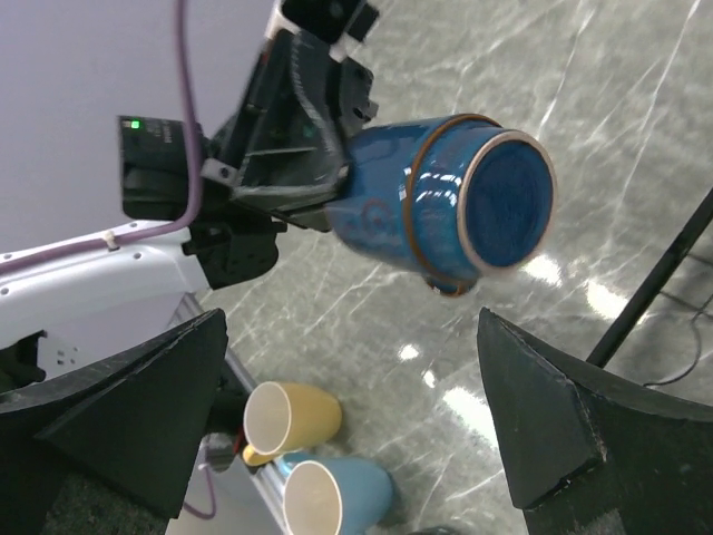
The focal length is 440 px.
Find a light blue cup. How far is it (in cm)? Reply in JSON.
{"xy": [342, 495], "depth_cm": 41.8}
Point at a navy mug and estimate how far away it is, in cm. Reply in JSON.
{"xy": [447, 200], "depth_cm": 14.0}
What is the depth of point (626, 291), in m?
0.400
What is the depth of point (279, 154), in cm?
22.5
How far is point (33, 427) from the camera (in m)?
0.065
